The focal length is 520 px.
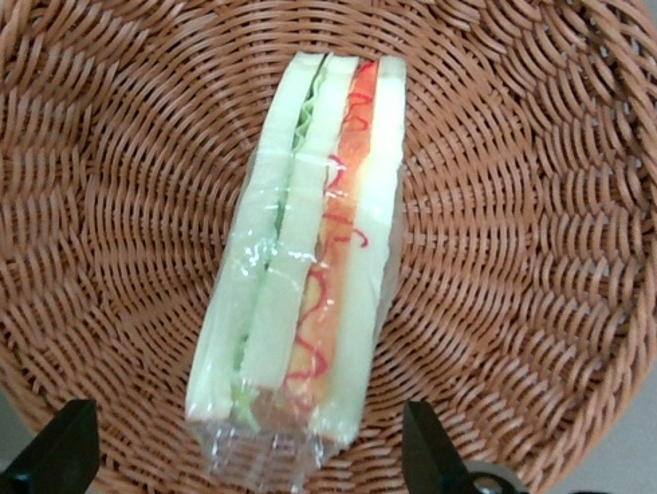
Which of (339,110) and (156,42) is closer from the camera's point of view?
(339,110)

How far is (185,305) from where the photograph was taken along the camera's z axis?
0.254 metres

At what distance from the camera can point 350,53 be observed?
0.227m

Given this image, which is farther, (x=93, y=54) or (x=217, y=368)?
(x=93, y=54)

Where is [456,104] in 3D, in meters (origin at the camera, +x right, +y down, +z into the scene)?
(0.056, -0.063, 0.232)

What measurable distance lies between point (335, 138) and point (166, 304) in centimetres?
13.1

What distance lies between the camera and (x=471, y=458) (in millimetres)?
239

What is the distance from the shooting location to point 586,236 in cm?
22.6

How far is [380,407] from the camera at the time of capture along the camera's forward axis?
0.264 m

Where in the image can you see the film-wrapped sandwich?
(309, 262)

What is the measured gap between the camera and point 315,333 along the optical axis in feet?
0.479

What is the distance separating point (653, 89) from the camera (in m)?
0.190

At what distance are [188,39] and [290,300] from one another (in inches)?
5.66

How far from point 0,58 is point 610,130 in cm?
23.6

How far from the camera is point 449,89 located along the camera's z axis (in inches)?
9.07

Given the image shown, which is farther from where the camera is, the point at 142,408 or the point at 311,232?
the point at 142,408

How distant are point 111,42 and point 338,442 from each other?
18.8 centimetres

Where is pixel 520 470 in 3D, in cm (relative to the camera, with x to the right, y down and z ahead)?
(8.1, 9.5, 22.6)

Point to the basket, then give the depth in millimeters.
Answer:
[22,235], 224 millimeters
